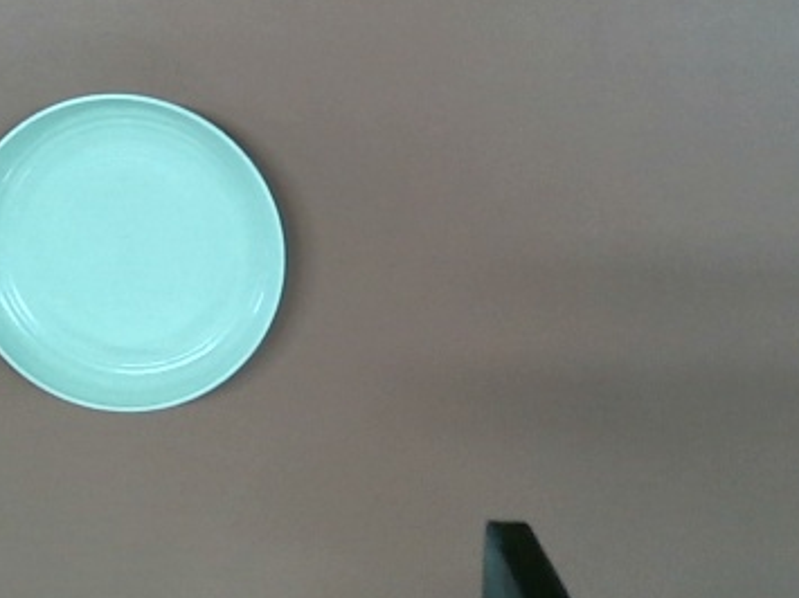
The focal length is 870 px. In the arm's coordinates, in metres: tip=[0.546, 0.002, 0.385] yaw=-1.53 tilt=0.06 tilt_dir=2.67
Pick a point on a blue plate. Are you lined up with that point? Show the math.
Blue plate: at (120, 232)
Spot straight below the gripper: (288, 215)
Error right in the image ≈ -0.104 m
Error up in the image ≈ -0.009 m
Image right, in the arm's axes = (cos(yaw), sin(yaw)) = (cos(-1.53), sin(-1.53)) = (0.041, -0.999)
Image up, in the arm's axes = (-sin(yaw), cos(yaw)) = (0.999, 0.041)
Move = error right × image right + error up × image up = -0.104 × (0.041, -0.999) + (-0.009) × (0.999, 0.041) = (-0.013, 0.104) m
Goal = tip + move = (0.546, 0.002) + (-0.013, 0.104) = (0.533, 0.106) m
Length of the move = √((-0.013)² + 0.104²) = 0.105 m
Lined up (within 0.02 m)? 0.105 ≥ 0.02, so no
